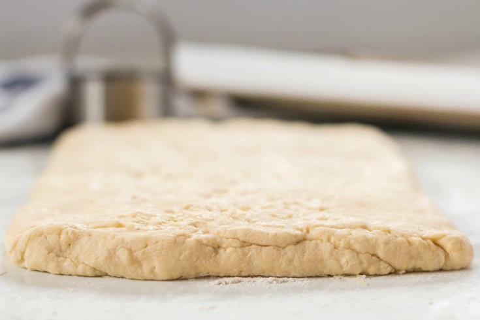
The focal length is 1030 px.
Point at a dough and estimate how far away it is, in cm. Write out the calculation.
Location: (231, 204)
Opposite edges: (32, 200), (466, 240)
Size in pixels = sqrt((466 - 32)**2 + (240 - 200)**2) = 436 px
True size ~ 19.5 cm
Depth = focal length * true size / size in pixels = 1030 * 19.5 / 436 = 46.1 cm
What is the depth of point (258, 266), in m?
0.412
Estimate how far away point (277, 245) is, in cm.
41.3
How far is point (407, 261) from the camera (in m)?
0.417
